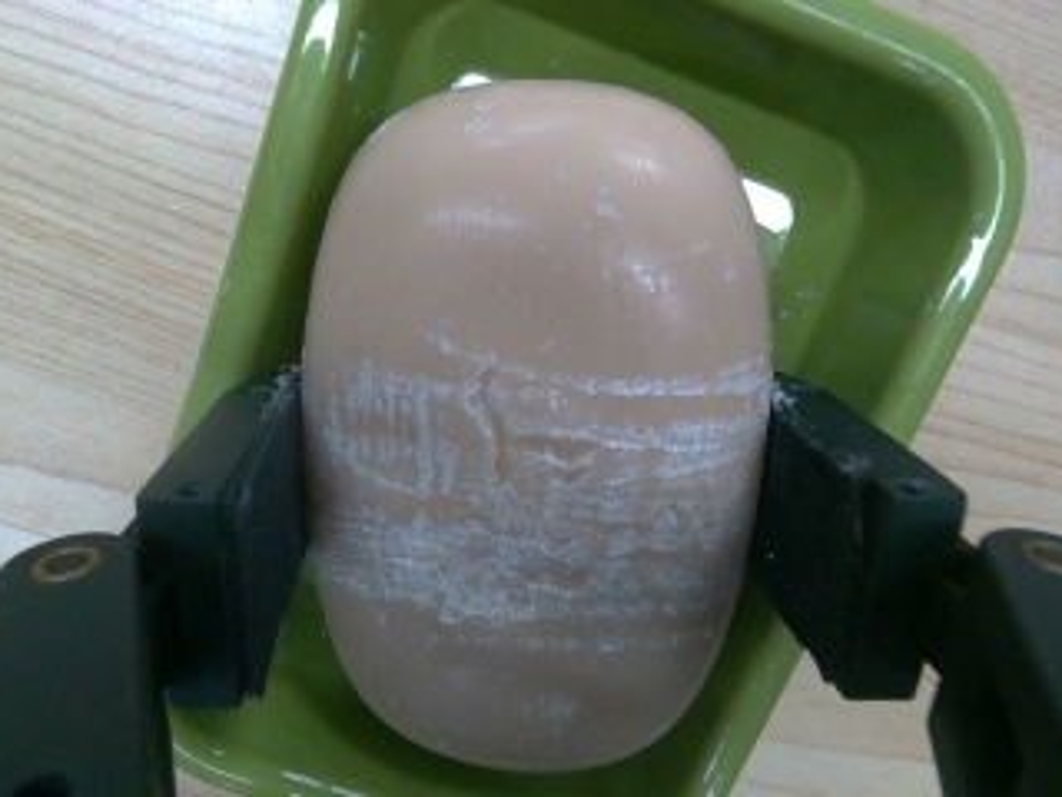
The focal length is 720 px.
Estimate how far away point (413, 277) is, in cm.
7.3
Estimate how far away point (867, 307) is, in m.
0.106
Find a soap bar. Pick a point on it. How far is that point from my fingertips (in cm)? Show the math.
Where the fingertips would meet: at (533, 440), depth ≈ 11.2 cm
Soap bar: at (539, 413), depth ≈ 7.3 cm
Forward = object depth − fingertip depth = 7.3 − 11.2 = -3.9 cm
Right of the fingertips ≈ -0.2 cm
Down from the fingertips ≈ -0.5 cm
Distance = √(forward² + right² + down²) = √((-3.9)² + (-0.2)² + (-0.5)²) = 3.9 cm
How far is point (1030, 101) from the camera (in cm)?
12.1
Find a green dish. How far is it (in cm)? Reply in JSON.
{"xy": [940, 184], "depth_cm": 9.6}
